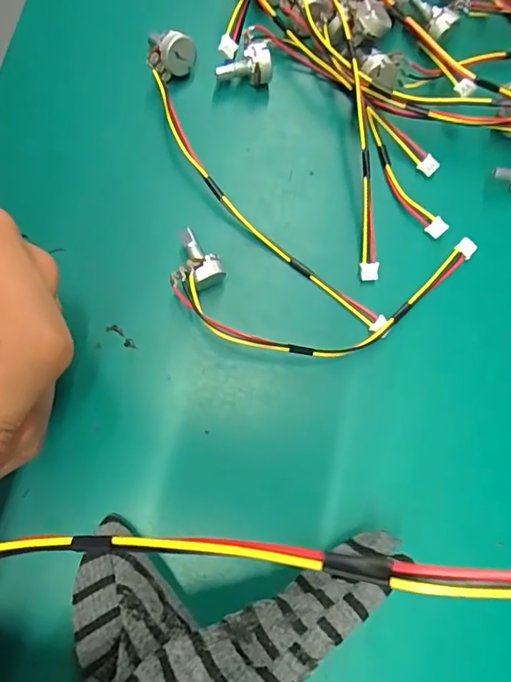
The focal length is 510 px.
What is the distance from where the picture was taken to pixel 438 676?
0.19 metres

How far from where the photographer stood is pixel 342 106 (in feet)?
0.79

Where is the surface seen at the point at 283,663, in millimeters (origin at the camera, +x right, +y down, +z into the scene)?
(9, 100, 159)

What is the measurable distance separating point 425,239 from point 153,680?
0.19 metres

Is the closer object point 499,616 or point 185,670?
point 185,670

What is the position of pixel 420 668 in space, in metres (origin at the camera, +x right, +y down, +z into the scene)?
(0.062, 0.122, 0.192)

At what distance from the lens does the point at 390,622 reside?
19.5 centimetres

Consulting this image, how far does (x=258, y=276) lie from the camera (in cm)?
21.9

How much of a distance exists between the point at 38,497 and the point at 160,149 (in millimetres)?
156

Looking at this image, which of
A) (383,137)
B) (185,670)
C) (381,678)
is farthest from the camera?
(383,137)

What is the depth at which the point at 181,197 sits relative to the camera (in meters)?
0.23

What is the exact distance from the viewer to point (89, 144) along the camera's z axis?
0.24m

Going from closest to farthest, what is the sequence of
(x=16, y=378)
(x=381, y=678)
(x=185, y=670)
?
1. (x=16, y=378)
2. (x=185, y=670)
3. (x=381, y=678)

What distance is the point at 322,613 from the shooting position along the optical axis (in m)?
0.16

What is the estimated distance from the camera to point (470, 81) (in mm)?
217

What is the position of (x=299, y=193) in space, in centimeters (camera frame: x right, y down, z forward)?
(1.9, -6.6, 22.8)

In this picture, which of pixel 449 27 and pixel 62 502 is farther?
pixel 449 27

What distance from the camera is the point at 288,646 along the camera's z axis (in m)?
0.16

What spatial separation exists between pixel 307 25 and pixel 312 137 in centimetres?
4.6

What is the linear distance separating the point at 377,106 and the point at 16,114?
6.47 inches

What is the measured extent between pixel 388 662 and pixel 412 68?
0.24 meters

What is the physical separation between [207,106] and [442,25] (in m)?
0.11

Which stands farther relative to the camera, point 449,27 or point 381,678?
point 449,27
